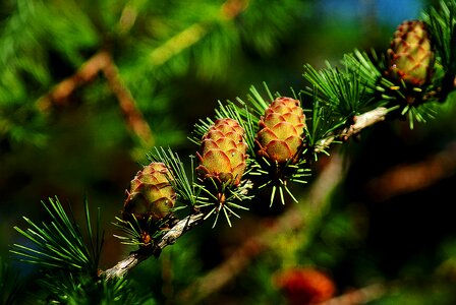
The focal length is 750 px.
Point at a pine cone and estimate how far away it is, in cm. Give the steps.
Position in the image: (223, 153)
Endpoints: (219, 182), (228, 118)
Apparent span = sqrt((228 - 219)^2 + (182 - 118)^2) = 65 px
Actual span: about 2.7 cm
Distance from the camera = focal length * actual span / apparent span = 750 * 2.7 / 65 = 31.2 cm
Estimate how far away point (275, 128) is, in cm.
32.1
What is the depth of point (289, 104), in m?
0.326
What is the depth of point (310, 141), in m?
0.326
